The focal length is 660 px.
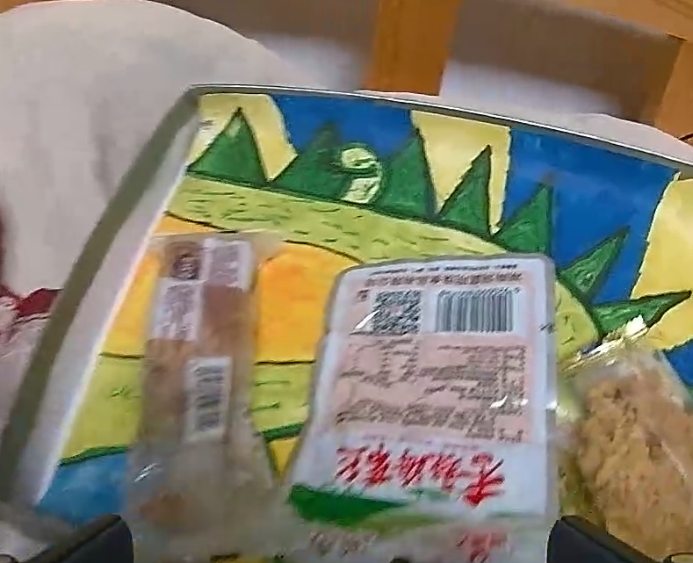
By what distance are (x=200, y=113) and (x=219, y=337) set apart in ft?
0.558

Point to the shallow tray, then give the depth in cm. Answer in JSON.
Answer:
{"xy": [91, 316], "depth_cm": 26.1}

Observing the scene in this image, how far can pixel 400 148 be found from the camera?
13.40 inches

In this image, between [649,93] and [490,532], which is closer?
[490,532]

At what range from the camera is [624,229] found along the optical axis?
0.327 m

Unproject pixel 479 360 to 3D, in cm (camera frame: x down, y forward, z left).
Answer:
(3.0, 24.7, -5.1)

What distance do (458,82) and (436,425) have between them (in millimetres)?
243

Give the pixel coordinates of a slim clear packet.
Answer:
[196,369]

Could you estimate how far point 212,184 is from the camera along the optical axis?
1.097 ft

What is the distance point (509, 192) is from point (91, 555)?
28.0 centimetres

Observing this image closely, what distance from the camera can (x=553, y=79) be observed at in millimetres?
393

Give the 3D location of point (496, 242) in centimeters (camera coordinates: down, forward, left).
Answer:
(-2.0, 31.7, -7.4)

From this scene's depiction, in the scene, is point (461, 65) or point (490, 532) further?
point (461, 65)

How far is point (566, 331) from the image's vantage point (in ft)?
0.927

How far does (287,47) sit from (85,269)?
0.197 metres

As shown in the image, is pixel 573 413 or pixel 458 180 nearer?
pixel 573 413

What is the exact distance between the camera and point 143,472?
18.8cm

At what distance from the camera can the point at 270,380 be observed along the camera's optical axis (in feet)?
0.853

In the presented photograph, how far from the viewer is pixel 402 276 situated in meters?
0.283
